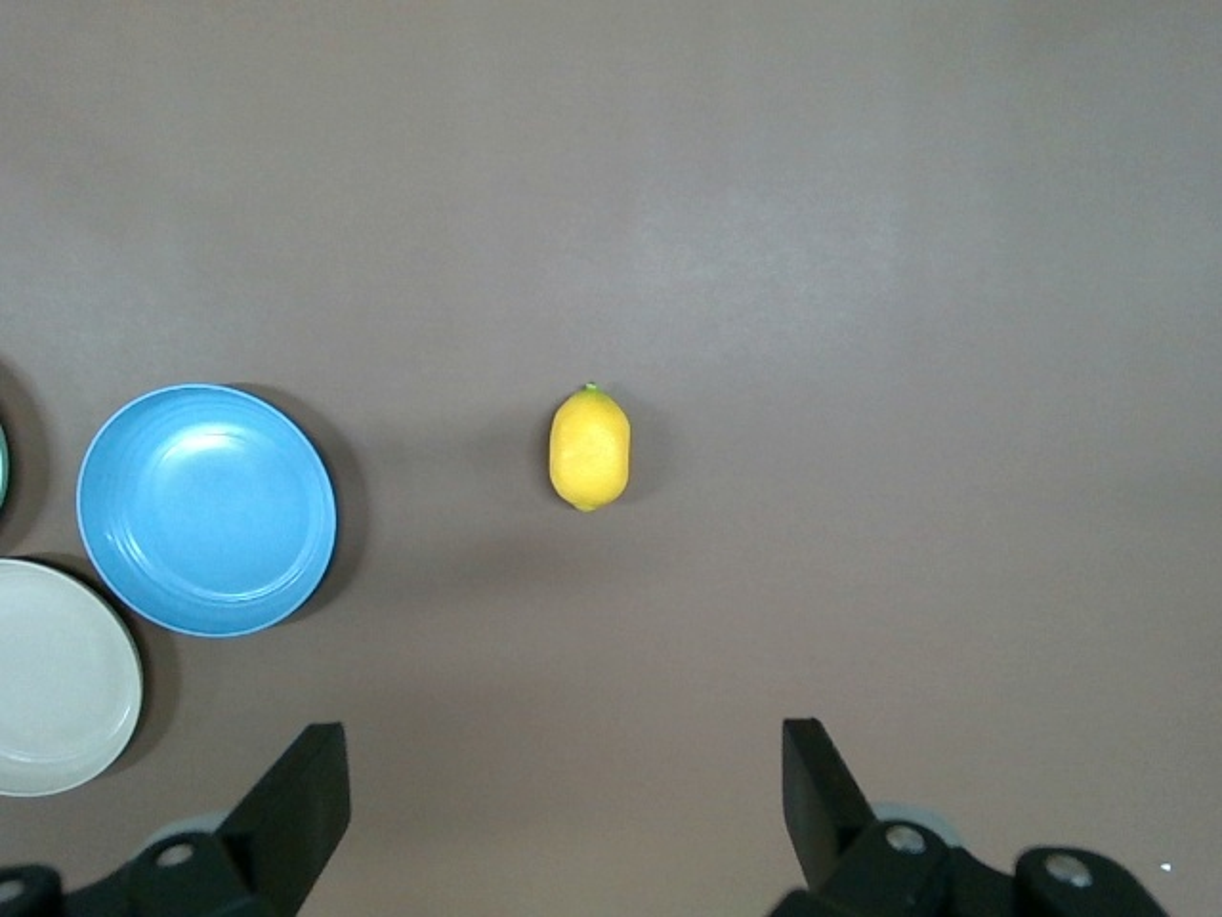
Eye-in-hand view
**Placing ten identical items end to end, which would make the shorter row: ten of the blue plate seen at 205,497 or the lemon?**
the lemon

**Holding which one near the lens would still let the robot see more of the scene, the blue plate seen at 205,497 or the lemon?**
the lemon

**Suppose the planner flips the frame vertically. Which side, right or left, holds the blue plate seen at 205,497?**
left

